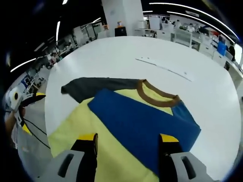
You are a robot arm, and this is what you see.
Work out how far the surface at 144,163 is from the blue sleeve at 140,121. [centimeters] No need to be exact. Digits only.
10

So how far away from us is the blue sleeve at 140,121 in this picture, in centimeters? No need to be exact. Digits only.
18

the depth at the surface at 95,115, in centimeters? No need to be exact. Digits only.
22

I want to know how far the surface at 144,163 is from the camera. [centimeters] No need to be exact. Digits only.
12

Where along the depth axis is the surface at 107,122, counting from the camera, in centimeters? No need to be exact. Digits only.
20

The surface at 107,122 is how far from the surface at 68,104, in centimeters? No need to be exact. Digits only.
21

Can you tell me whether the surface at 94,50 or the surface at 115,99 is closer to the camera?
surface at 115,99

